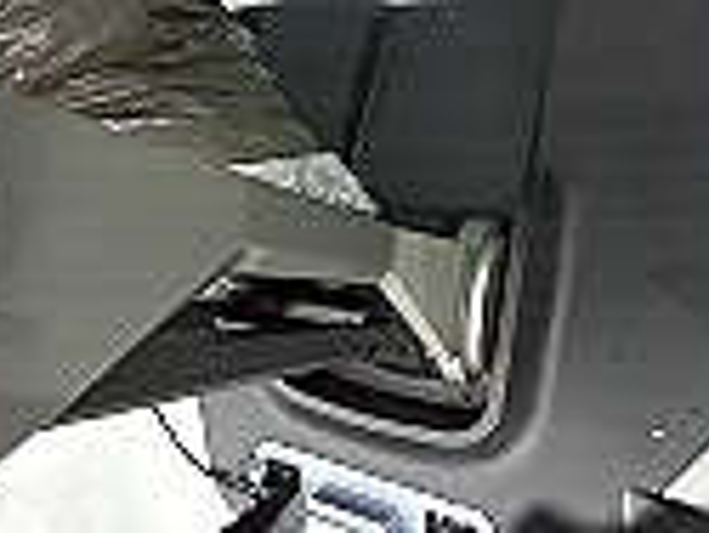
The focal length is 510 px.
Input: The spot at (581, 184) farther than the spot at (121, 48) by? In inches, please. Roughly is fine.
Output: 5 inches
